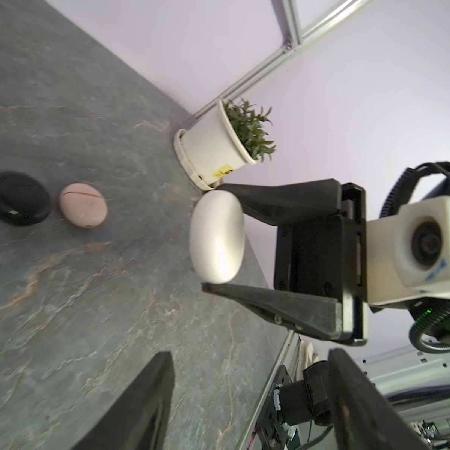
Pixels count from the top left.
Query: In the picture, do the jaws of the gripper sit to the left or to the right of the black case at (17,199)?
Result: right
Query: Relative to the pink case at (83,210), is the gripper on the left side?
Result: no
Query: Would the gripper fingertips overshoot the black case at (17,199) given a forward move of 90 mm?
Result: no
